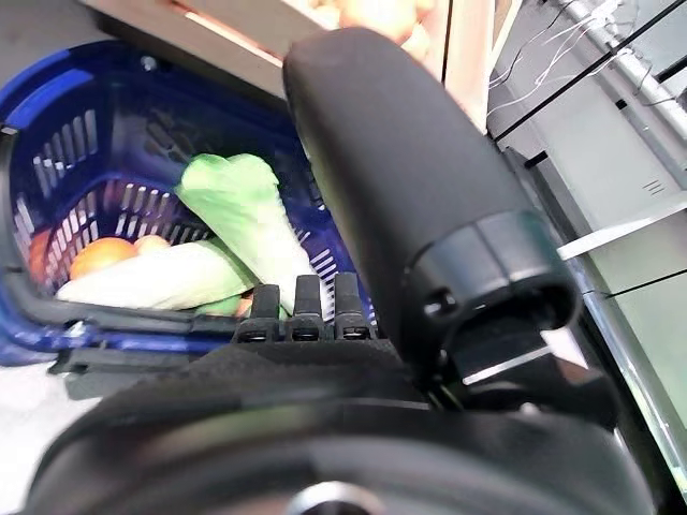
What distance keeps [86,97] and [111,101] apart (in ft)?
0.102

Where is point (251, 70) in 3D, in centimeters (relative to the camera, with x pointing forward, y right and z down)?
(31.3, -8.4, -17.4)

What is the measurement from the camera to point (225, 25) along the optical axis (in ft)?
0.878

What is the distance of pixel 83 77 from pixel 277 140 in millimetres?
193

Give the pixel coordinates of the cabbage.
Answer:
(247, 224)

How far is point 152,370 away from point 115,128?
0.289m

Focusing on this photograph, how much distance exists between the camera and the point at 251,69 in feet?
1.022

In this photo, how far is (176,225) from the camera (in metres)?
0.496

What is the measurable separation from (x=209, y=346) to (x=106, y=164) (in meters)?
0.294

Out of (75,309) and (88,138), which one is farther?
(88,138)

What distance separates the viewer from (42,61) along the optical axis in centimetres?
26.0

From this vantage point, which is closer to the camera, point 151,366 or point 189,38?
point 151,366

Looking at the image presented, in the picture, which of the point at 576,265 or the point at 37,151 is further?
the point at 576,265

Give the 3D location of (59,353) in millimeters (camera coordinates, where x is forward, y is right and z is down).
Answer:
(186, -160, 59)

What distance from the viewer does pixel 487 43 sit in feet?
1.330

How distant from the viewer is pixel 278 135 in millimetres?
403

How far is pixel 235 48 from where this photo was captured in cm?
28.8

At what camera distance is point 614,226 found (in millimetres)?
1146
